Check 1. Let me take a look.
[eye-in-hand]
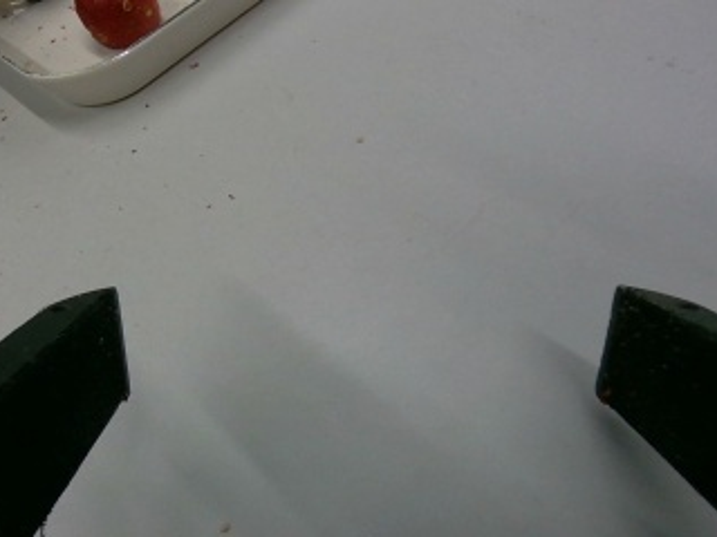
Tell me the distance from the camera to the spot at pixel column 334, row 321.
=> 12.0 cm.
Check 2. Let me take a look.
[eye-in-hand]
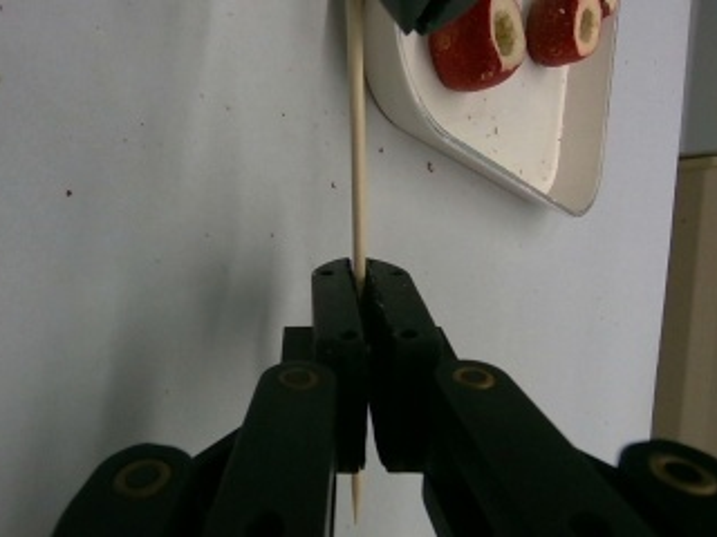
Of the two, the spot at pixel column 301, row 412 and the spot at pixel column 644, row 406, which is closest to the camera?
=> The spot at pixel column 301, row 412.
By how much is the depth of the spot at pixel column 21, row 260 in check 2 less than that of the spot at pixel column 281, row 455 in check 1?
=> 2.5 cm.
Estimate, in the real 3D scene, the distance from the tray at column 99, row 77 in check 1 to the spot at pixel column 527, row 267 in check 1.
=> 15.1 cm.
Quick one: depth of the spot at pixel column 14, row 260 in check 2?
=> 7.8 cm.
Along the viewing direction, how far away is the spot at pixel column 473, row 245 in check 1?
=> 12.8 cm.
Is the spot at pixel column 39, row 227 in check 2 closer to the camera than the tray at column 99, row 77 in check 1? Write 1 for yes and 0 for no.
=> 1
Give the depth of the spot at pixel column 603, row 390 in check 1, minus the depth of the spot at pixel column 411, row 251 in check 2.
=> -5.7 cm.
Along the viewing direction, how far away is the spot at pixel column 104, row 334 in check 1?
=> 7.9 cm.
